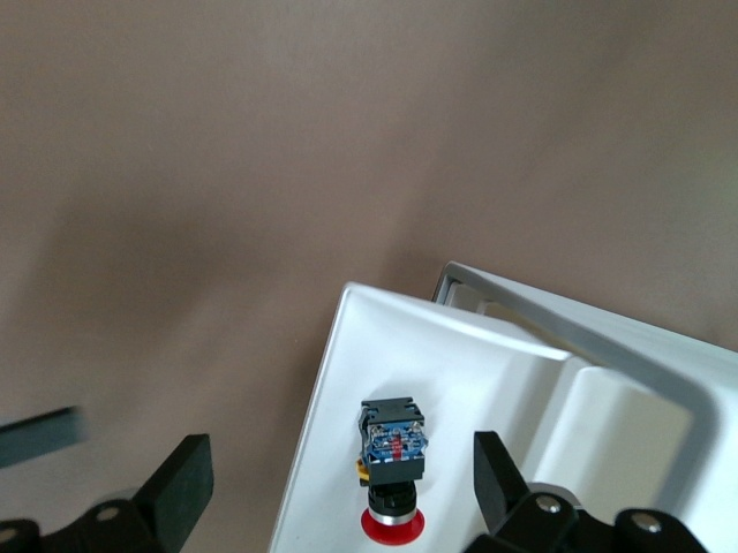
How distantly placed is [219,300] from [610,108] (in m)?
0.403

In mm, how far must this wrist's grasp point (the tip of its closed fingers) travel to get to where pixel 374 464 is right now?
112

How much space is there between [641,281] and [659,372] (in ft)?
1.097

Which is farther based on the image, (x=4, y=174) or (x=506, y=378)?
(x=4, y=174)

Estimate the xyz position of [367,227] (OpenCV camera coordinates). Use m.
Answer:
(-0.004, -0.046, 0.404)

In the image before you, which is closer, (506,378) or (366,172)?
(506,378)

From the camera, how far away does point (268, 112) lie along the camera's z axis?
369 mm

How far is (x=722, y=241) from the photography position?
0.471 m

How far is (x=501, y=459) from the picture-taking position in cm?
12.7

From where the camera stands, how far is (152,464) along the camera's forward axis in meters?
0.422

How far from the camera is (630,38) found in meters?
0.405

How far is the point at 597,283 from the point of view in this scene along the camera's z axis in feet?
1.499

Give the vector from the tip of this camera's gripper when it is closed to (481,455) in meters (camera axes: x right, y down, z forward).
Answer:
(0.044, -0.006, -0.029)

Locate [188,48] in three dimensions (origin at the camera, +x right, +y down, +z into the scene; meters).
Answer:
(-0.144, -0.181, 0.349)

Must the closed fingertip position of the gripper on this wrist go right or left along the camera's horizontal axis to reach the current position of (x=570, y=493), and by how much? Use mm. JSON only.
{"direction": "right", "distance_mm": 75}

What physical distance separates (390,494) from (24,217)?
13.92 inches

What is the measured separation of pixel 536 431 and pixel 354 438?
0.110 meters

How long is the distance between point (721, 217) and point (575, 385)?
384 millimetres

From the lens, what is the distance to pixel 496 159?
0.410 meters

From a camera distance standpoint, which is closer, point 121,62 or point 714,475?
point 714,475

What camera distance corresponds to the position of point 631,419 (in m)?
0.191

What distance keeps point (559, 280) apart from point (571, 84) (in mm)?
185

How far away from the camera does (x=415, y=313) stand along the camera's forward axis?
0.242m

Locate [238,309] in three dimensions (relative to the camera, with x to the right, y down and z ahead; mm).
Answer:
(-120, 28, 402)

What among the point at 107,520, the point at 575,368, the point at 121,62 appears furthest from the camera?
the point at 121,62

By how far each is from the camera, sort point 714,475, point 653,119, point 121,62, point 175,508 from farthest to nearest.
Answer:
point 653,119 > point 121,62 > point 714,475 > point 175,508

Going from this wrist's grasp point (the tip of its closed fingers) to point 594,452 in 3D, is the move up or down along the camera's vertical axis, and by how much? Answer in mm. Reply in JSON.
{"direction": "down", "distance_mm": 22}
